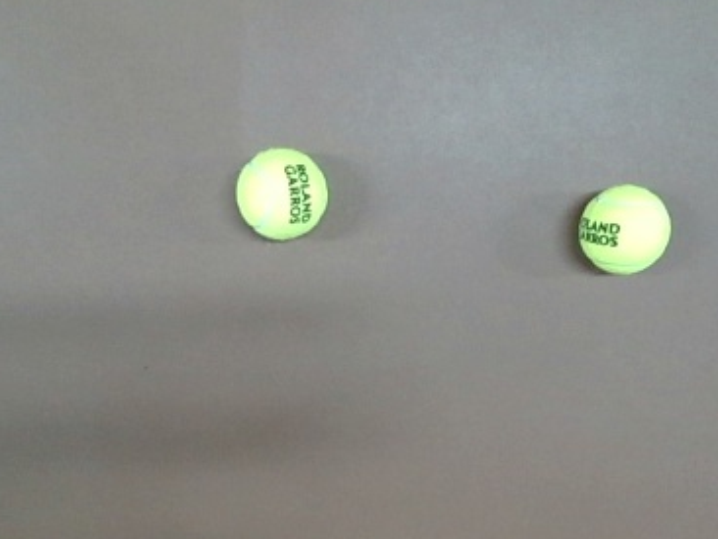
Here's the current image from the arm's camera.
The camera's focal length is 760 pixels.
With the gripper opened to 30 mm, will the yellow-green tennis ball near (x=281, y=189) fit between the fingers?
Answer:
no
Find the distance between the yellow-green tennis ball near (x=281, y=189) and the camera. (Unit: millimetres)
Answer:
~560 mm
